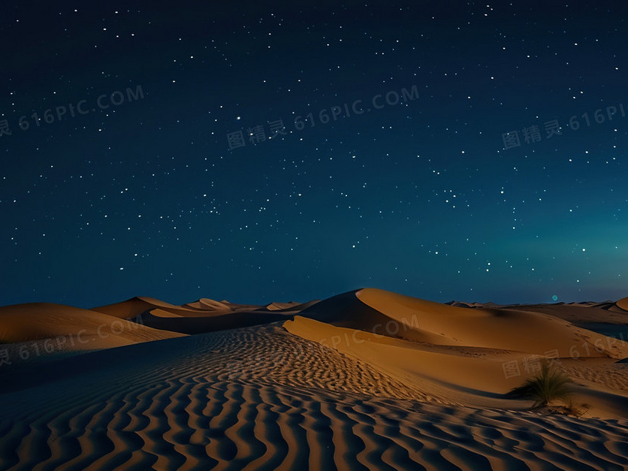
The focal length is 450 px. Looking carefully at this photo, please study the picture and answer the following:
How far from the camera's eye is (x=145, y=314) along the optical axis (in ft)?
155

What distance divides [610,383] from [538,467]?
14.0 m

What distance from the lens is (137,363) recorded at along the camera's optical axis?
1013cm

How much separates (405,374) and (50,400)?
29.5 feet

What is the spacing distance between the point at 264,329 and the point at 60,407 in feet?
32.7

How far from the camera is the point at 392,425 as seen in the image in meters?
3.87

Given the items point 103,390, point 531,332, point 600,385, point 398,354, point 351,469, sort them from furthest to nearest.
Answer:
point 531,332
point 398,354
point 600,385
point 103,390
point 351,469

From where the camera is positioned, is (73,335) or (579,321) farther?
(579,321)

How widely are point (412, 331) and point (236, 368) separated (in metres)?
20.0

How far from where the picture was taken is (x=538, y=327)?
1100 inches

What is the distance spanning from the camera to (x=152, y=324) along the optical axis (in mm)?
40856

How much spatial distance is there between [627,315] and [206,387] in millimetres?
58230

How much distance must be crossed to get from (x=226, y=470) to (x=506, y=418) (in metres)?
2.95

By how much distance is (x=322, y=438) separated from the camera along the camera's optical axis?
3508 mm

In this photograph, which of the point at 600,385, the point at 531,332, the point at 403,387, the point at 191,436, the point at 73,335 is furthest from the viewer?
the point at 531,332

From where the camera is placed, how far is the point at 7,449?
11.7 ft

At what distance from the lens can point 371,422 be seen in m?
3.97

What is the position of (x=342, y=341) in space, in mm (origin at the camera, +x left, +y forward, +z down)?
(-1061, 16292, 3849)

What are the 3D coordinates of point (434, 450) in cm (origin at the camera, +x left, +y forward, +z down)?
(-86, 319, 154)

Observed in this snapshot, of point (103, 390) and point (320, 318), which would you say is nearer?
point (103, 390)

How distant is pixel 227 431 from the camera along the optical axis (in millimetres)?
3754

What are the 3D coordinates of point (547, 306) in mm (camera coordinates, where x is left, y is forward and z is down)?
(-31244, 59180, 9530)
